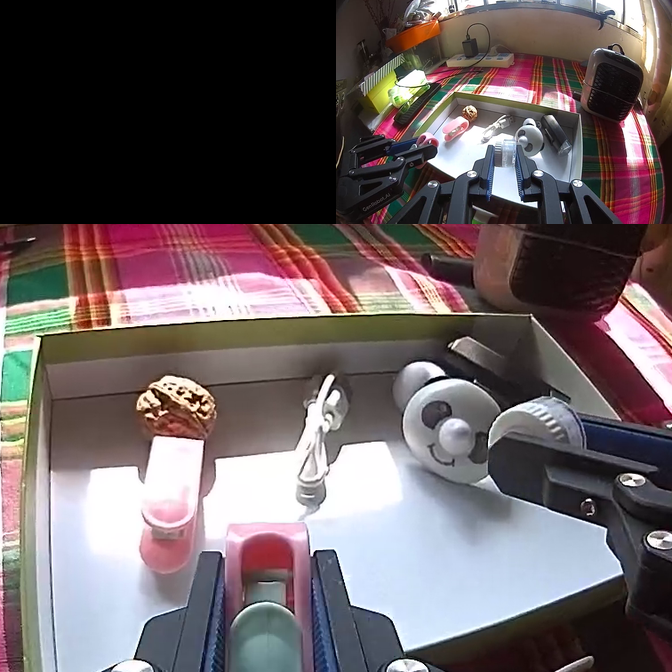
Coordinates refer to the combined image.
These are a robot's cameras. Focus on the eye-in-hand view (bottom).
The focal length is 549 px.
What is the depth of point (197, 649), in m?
0.08
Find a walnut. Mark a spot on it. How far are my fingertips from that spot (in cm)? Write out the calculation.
Where the fingertips would meet: at (264, 571), depth ≈ 13.1 cm
Walnut: at (178, 407), depth ≈ 19.8 cm
Ahead = object depth − fingertip depth = 19.8 − 13.1 = 6.7 cm
Right of the fingertips ≈ -3.2 cm
Down from the fingertips ≈ -4.2 cm
Straight-line distance = √(ahead² + right² + down²) = √(6.7² + (-3.2)² + (-4.2)²) = 8.5 cm
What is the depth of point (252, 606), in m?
0.10
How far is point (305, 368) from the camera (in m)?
0.25
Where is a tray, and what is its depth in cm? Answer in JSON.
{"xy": [53, 536], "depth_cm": 17.7}
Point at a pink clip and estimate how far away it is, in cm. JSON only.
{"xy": [266, 651], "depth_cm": 9.6}
